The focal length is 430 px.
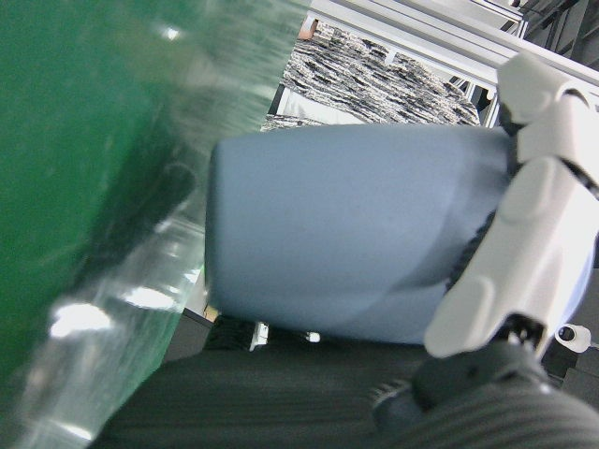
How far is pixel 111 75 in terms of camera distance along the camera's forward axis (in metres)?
0.082

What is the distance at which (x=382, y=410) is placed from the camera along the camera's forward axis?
0.273 ft

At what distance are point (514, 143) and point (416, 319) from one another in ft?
0.154

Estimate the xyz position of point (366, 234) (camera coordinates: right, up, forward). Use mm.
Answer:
(17, -2, 111)

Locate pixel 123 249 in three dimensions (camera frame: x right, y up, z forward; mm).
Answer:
(-54, -7, 133)

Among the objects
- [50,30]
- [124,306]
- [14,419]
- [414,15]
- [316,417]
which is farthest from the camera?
[414,15]

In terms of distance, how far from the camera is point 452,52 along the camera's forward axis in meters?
0.514

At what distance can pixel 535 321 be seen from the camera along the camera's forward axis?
0.077m

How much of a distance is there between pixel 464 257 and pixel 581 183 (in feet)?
0.086

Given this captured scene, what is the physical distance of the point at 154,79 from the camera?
0.330ft

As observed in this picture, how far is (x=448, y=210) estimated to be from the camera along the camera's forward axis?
0.103 meters

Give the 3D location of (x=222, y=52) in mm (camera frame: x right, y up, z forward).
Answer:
(-26, 59, 146)

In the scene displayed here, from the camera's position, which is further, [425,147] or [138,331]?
[138,331]

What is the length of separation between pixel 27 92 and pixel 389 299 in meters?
0.086

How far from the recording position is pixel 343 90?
1232mm

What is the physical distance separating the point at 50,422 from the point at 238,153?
101 millimetres

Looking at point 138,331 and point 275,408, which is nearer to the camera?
point 275,408

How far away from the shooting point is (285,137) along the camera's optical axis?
5.03 inches

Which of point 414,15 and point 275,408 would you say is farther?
point 414,15

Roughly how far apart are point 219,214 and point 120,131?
0.035 meters

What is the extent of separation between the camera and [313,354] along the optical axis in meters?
0.105

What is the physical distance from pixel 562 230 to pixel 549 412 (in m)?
0.032

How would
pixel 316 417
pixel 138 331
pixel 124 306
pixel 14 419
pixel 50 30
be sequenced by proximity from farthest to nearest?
pixel 138 331 → pixel 124 306 → pixel 14 419 → pixel 316 417 → pixel 50 30
